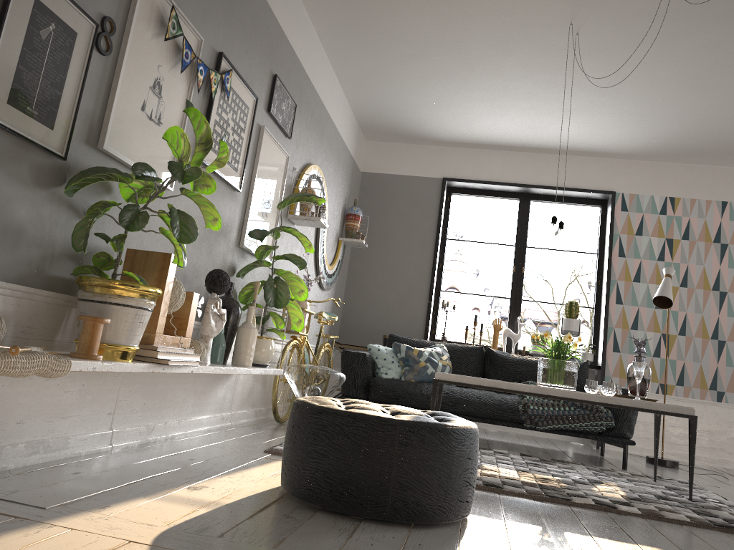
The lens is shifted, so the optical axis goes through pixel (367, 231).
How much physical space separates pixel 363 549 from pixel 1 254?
4.67ft

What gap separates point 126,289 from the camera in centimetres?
221

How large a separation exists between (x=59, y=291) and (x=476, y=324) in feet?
16.5

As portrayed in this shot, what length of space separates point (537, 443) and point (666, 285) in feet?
5.98

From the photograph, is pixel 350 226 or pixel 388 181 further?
pixel 388 181

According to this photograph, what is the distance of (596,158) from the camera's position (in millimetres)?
6853

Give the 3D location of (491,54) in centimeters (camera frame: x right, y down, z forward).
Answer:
(98, -140, 501)

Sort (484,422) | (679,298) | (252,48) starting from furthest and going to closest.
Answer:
(679,298) → (484,422) → (252,48)

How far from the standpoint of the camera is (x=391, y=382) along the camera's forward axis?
506 cm

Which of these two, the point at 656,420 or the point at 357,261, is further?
the point at 357,261

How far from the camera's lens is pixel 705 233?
6.50m

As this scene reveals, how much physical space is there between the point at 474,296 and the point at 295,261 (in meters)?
34.2

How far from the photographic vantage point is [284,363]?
16.7 ft

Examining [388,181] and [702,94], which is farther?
[388,181]

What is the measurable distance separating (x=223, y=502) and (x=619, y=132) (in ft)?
17.5

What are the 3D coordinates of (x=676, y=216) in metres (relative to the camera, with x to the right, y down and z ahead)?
(3.21, -0.16, 6.58)

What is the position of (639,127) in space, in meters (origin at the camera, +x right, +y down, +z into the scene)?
(2.55, -0.98, 5.95)

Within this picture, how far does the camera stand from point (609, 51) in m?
4.72

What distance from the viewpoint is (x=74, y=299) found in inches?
92.3

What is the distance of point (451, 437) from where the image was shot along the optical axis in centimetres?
217

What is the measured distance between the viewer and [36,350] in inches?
73.4

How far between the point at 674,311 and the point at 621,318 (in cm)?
51

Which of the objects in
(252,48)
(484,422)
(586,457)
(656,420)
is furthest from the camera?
(586,457)
